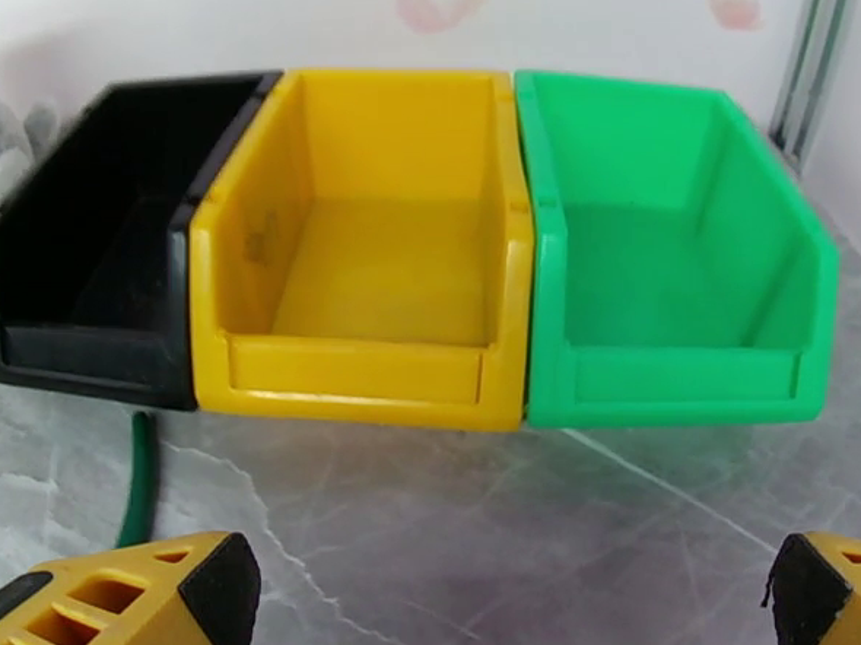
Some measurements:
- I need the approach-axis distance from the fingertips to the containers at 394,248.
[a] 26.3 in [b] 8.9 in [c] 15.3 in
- b
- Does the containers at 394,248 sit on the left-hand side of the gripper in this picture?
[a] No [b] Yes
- b
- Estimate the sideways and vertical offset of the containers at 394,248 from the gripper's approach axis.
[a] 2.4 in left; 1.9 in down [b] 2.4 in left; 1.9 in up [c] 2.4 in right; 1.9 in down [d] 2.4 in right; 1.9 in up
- a
